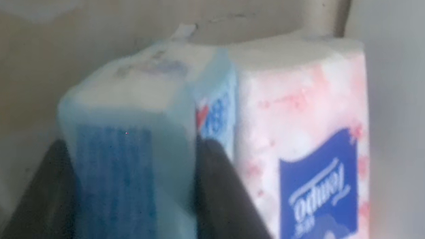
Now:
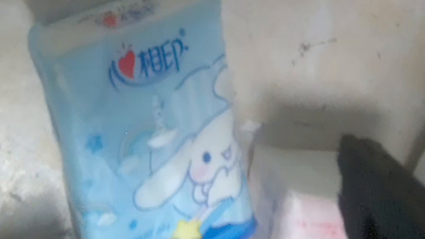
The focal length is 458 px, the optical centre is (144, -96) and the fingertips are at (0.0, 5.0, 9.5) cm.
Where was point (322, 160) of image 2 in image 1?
[264, 43]
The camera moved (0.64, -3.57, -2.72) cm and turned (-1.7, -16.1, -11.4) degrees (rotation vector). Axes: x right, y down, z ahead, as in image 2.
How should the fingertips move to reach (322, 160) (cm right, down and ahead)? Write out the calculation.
Match in image 1: (264, 43)
Lens distortion: small, but non-square pixels can throw off triangulation
Estimated depth ≈ 15.8 cm
Right of the camera ≈ 6.2 cm
Down from the camera ≈ 8.3 cm
Offset = (right, down, depth) − fingertips = (6.2, 8.3, 15.8) − (0.0, 5.0, 9.5) = (6.2, 3.3, 6.3) cm
Is that point where the fingertips would close? no
